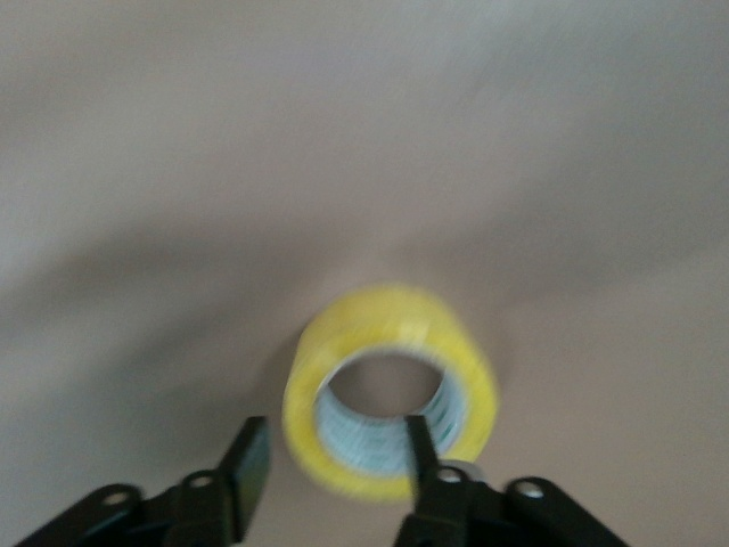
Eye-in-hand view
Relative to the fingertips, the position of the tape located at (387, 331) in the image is higher.
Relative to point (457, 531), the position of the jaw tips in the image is higher.
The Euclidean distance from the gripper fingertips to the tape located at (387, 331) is 2 inches.
